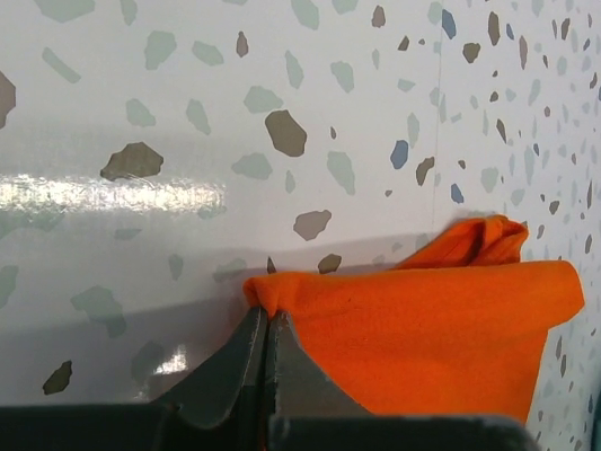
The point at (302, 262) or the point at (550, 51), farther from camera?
The point at (550, 51).
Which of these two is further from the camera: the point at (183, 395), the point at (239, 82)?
The point at (239, 82).
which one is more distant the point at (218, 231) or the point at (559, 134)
The point at (559, 134).
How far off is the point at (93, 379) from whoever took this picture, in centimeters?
13 centimeters.
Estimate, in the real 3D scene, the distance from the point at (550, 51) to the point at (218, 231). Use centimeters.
30 centimeters.
